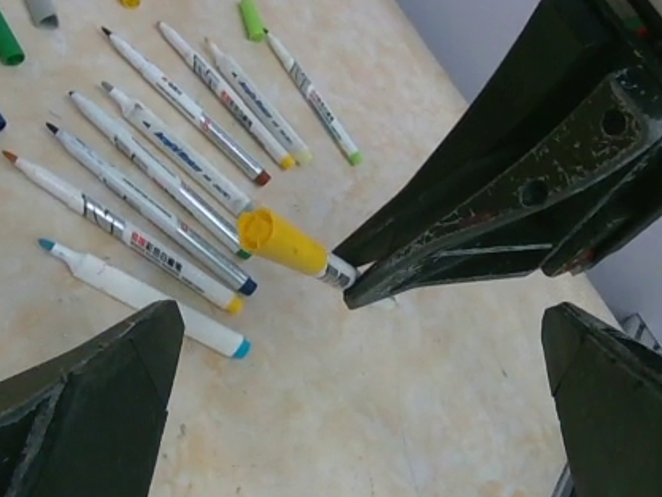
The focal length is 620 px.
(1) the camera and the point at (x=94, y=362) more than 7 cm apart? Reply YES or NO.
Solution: YES
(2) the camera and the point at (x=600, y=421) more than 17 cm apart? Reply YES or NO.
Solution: NO
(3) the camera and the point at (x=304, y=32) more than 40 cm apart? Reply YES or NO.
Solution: YES
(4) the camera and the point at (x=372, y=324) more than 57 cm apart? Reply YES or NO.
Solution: NO
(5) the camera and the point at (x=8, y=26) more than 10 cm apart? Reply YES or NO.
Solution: YES
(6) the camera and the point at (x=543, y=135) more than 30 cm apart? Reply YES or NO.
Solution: NO
